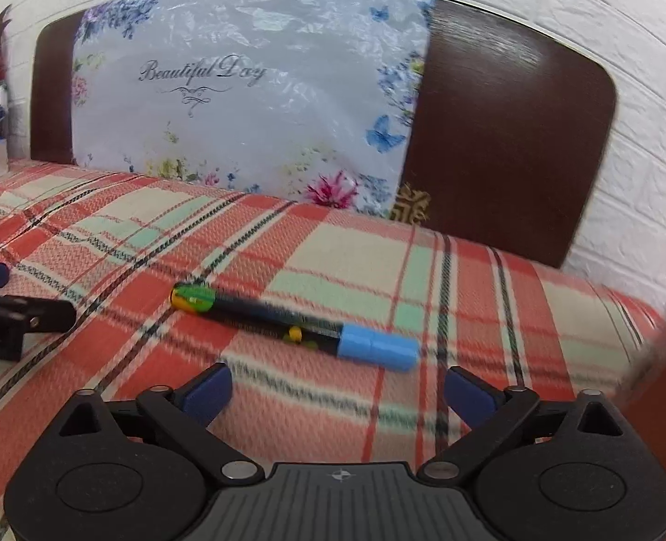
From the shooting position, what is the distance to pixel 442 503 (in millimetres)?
45

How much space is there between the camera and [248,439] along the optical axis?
0.124 metres

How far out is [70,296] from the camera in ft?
0.551

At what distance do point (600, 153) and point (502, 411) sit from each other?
1.122ft

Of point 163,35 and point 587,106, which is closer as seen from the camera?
point 587,106

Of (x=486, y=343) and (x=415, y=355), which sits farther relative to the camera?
(x=486, y=343)

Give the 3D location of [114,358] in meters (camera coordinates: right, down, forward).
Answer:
(-0.108, 0.042, 0.141)

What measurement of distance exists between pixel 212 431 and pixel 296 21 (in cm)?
35.0

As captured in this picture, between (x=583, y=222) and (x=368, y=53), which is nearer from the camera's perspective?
(x=368, y=53)

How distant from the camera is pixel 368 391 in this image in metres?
0.156

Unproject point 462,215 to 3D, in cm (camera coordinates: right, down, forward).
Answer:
(13.2, -5.7, 33.3)

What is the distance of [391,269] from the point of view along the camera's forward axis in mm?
252

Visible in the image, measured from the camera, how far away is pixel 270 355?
16.7 centimetres

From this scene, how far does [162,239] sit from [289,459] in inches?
7.51

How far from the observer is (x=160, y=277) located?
0.200 metres

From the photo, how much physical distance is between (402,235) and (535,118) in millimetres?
183

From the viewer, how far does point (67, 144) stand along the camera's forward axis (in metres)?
0.394

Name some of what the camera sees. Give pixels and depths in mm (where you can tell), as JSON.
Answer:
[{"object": "marker", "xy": [293, 324], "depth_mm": 170}, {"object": "white brick wall", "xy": [641, 99]}]
